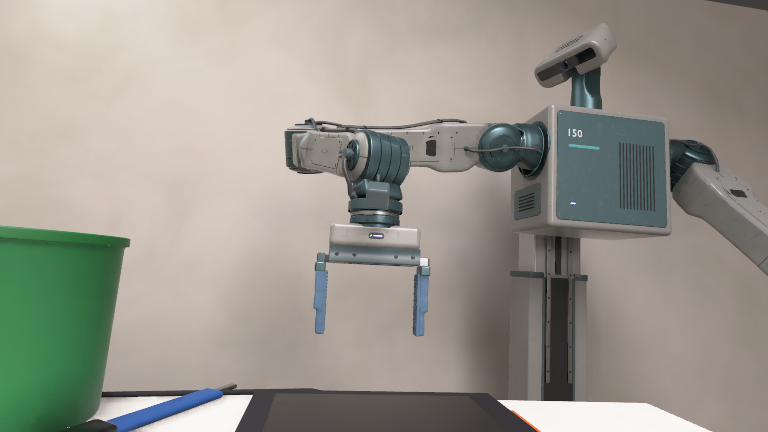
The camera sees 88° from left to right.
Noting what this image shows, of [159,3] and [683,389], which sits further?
[683,389]

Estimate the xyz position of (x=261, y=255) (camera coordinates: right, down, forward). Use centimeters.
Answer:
(-40.1, 12.9, 131.8)

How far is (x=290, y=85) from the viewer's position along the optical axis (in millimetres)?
1398

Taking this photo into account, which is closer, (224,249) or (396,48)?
(224,249)

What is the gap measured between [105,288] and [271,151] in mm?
1032

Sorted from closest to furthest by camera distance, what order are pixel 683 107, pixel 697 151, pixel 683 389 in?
pixel 697 151, pixel 683 389, pixel 683 107

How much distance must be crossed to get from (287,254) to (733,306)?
5.518 feet

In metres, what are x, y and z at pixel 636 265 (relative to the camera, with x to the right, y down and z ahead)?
(0.942, 0.185, 1.501)

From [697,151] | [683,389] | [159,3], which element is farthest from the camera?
[683,389]

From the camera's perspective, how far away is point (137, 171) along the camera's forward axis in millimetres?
1295

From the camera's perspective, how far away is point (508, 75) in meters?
1.519

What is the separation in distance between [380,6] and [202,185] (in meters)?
0.902

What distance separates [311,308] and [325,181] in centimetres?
42.7

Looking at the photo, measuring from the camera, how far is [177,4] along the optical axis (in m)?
1.376

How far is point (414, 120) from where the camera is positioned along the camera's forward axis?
56.93 inches

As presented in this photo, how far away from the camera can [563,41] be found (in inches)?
61.78

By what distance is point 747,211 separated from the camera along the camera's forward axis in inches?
30.95

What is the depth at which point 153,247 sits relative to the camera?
4.183ft

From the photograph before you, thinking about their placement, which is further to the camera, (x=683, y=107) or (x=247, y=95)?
(x=683, y=107)

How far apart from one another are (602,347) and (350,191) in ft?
4.441

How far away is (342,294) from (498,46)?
108.8 cm

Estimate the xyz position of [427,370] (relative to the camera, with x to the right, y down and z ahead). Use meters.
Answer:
(0.146, 0.518, 1.349)

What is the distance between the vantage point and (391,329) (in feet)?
4.423
